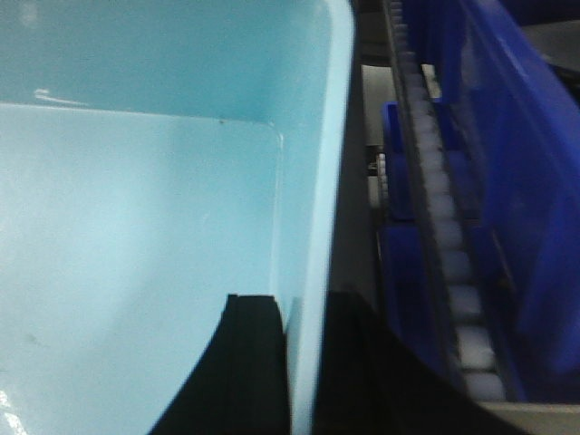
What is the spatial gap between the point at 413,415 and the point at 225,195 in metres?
0.151

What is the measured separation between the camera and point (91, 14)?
171 mm

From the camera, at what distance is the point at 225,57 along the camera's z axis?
0.182m

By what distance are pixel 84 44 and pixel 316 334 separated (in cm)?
16.3

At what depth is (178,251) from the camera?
0.648 ft

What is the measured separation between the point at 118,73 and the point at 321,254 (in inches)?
5.86

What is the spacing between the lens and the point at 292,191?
0.155 m

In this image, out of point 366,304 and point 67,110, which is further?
point 67,110

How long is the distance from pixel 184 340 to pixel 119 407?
0.033 m

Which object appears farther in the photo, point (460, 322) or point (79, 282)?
point (460, 322)

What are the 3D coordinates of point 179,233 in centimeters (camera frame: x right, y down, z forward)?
(-4.9, 1.4, 20.0)

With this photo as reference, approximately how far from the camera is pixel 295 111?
164 millimetres

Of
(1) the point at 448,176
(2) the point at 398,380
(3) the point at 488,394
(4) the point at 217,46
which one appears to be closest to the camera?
(2) the point at 398,380

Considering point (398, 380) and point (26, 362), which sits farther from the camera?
point (26, 362)

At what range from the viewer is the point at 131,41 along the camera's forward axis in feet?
0.590

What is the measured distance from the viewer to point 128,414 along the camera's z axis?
171 millimetres

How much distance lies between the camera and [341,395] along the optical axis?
75 mm

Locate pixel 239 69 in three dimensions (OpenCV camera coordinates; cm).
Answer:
(-2.0, -5.5, 18.6)

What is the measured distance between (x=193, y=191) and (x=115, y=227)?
37mm

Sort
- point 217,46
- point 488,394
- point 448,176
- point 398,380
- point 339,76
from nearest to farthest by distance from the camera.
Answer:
point 398,380 < point 339,76 < point 217,46 < point 488,394 < point 448,176

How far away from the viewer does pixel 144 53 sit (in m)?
0.185

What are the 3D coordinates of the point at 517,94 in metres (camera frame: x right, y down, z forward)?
(0.148, -0.070, 0.292)
